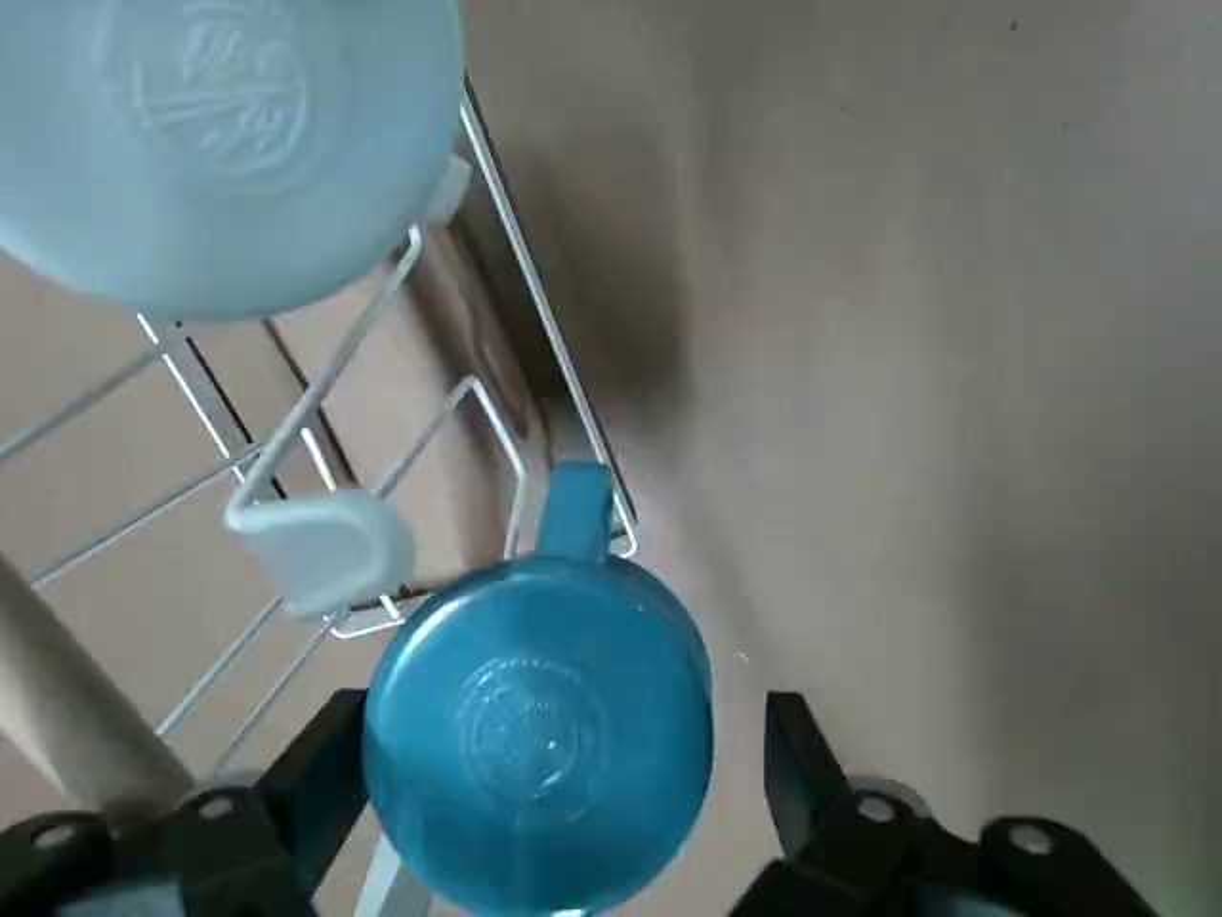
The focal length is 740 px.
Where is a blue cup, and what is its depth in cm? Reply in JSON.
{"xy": [539, 744], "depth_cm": 12.3}
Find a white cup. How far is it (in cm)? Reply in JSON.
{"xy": [228, 140], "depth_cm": 8.8}
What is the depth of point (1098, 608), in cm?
30.7
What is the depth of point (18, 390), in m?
0.268
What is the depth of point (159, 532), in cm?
29.5
